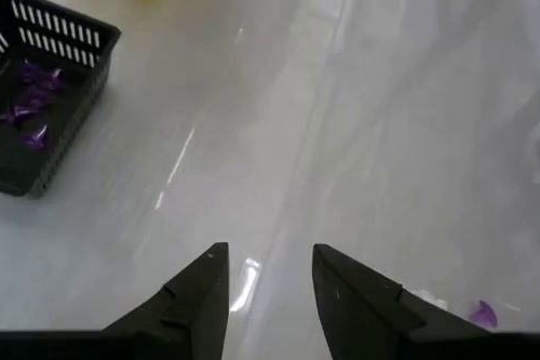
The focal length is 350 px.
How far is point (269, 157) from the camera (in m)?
0.327
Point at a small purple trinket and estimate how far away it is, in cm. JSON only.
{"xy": [483, 317], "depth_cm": 31.4}
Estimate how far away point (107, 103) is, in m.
0.313
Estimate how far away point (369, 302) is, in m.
0.069
